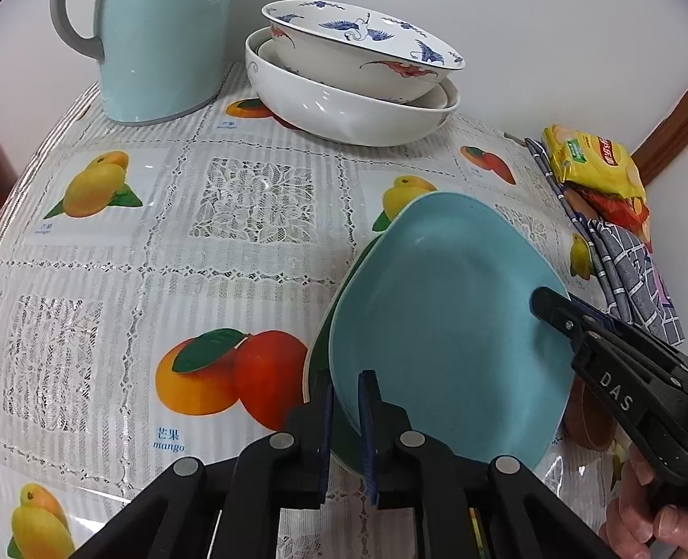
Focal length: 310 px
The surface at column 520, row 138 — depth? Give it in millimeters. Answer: 423 millimeters, roughly.
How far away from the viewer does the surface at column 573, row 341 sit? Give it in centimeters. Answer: Depth: 13.1 centimeters.
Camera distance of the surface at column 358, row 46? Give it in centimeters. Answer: 15.5 centimeters from the camera.
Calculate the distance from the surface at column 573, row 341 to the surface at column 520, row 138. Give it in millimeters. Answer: They're about 436 millimeters apart.
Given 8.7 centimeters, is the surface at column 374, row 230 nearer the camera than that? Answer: No.
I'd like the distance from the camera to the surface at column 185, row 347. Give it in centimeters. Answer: Maybe 14.1 centimeters.
